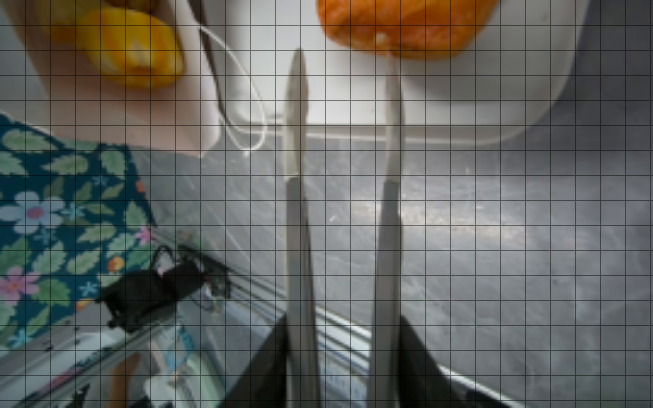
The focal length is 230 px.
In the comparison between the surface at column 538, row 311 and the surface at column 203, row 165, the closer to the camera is the surface at column 538, row 311.
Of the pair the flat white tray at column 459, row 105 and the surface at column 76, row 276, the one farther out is the surface at column 76, row 276.
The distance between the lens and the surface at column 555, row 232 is 14.4 centimetres.
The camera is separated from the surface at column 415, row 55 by 13.9 centimetres.
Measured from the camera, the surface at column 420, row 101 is 16.3 centimetres away.
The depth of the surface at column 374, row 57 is 17.1 centimetres.
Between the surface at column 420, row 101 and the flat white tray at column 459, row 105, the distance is 2.5 centimetres.
